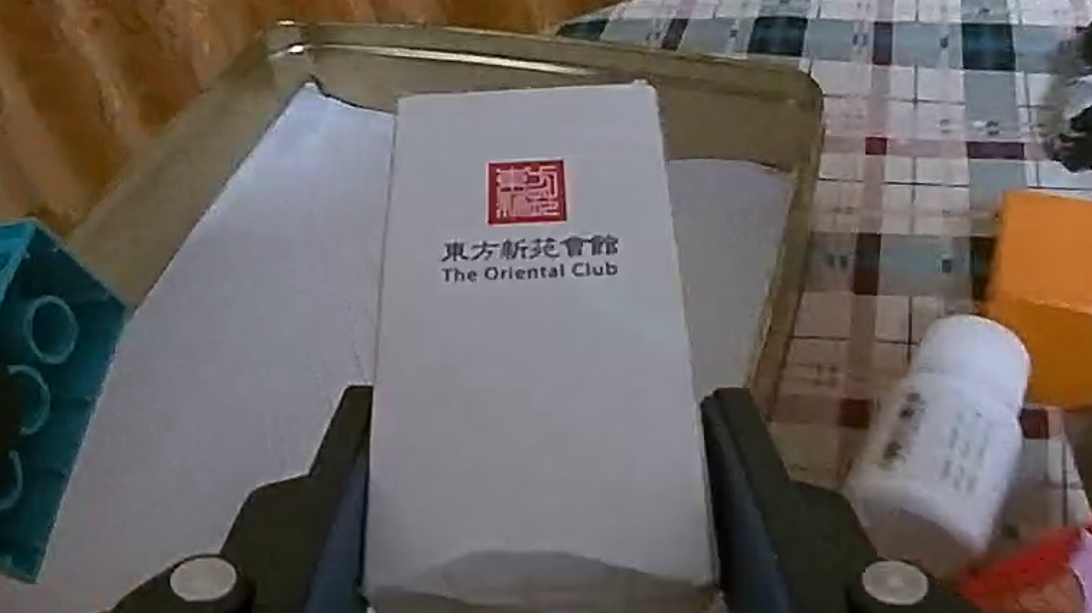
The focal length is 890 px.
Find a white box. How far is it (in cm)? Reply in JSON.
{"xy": [534, 408], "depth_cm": 10.4}
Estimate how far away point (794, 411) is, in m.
0.218
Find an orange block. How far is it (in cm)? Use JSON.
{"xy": [1063, 284], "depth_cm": 18.0}
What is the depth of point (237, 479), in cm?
21.8
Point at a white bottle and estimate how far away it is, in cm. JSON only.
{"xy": [928, 486], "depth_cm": 15.8}
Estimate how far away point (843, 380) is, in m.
0.222
